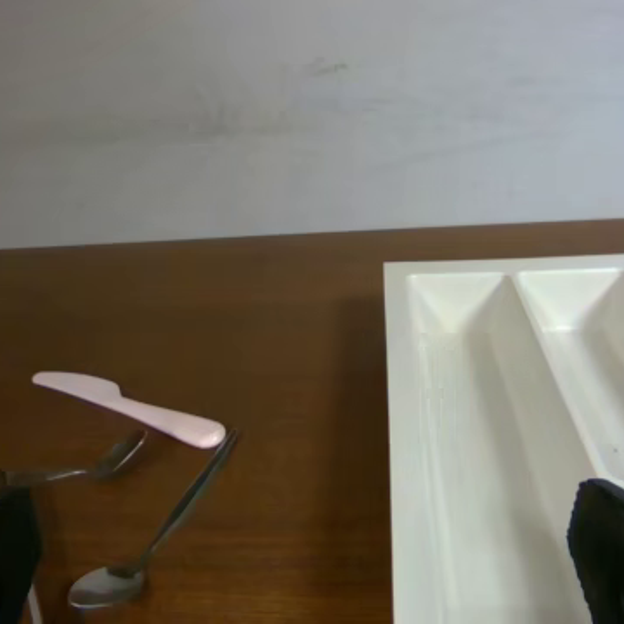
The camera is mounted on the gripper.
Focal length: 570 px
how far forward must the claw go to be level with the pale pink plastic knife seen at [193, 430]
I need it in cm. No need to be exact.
Still 22 cm.
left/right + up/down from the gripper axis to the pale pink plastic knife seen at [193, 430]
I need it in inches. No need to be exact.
Move the gripper 3 in to the left and 6 in down.
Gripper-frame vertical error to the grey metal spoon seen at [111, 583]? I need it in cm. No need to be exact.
The TCP, moving up or down in gripper coordinates to center on the grey metal spoon seen at [111, 583], needs to go 16 cm down.
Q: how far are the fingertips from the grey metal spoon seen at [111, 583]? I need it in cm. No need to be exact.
22 cm, roughly.
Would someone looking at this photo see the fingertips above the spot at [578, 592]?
Yes.
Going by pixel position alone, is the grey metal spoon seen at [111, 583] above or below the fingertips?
The grey metal spoon seen at [111, 583] appears below the fingertips in the picture.
